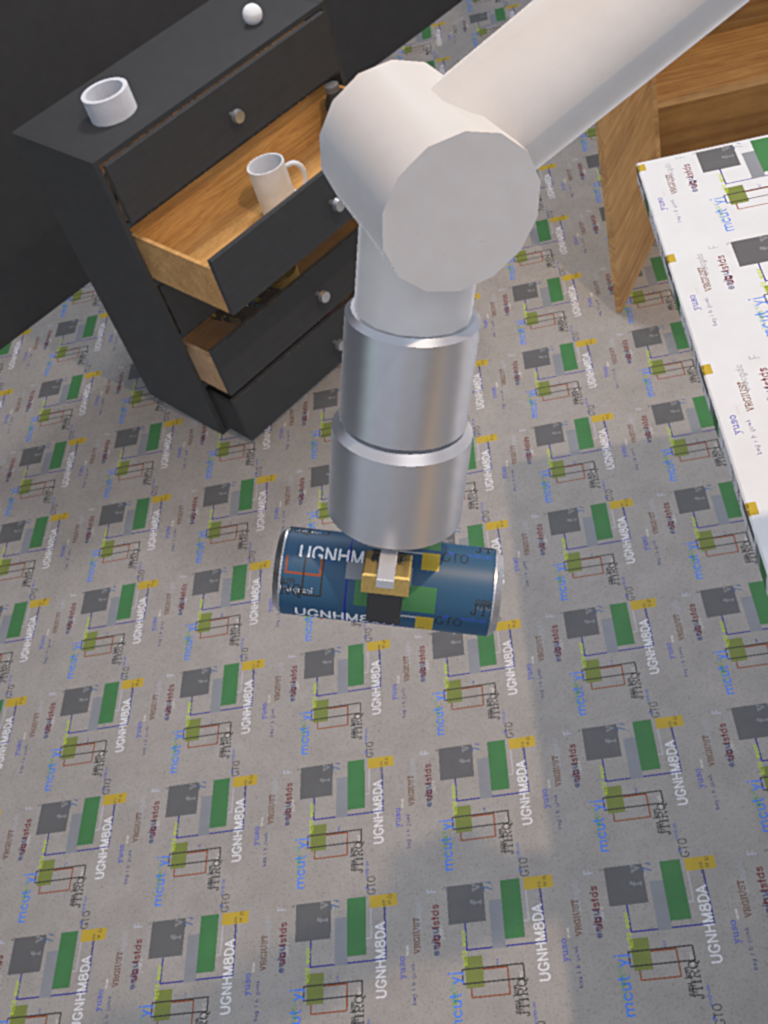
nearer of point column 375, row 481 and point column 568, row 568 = point column 375, row 481
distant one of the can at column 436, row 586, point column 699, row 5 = can at column 436, row 586
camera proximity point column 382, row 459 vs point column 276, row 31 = point column 382, row 459
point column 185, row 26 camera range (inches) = 93
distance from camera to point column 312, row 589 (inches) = 26
